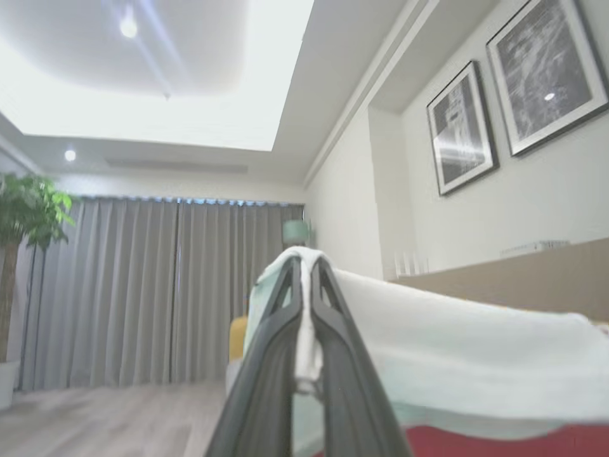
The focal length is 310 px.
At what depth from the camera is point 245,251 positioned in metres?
3.745

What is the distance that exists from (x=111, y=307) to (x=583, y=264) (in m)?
3.772

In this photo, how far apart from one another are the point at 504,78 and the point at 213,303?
3.237 m

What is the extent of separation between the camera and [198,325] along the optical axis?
133.46 inches

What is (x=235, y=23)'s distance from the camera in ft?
6.451

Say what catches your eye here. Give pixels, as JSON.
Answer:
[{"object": "white cloth", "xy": [456, 355]}]

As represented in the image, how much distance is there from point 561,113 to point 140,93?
9.082ft

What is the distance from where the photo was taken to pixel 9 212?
2.396 m

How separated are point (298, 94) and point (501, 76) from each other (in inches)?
57.10

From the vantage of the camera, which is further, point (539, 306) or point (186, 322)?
point (186, 322)

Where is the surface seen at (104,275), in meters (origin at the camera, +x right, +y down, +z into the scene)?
(-2.153, 0.505, 3.293)

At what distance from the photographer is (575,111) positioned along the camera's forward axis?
3.661 feet

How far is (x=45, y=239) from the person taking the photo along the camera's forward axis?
101.83 inches

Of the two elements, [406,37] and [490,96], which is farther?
[406,37]

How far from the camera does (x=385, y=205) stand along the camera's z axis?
2113 millimetres

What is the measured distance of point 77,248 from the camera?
329.1 cm

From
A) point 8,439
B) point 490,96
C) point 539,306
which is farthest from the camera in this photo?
point 8,439

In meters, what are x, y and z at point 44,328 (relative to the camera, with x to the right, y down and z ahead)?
(-2.644, 1.013, 3.017)
